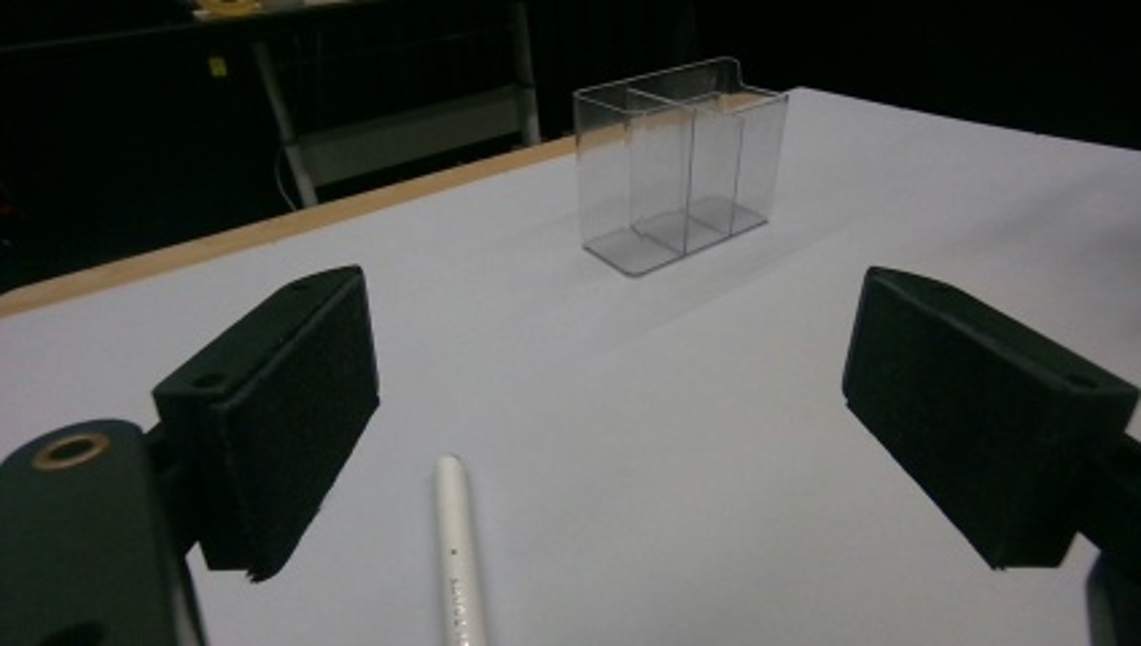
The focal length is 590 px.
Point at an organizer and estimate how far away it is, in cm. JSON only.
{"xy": [679, 130], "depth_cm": 33.3}
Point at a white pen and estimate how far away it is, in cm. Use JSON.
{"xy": [453, 510], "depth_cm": 21.8}
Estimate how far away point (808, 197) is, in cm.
44.6
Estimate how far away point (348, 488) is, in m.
0.24
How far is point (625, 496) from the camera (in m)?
0.23
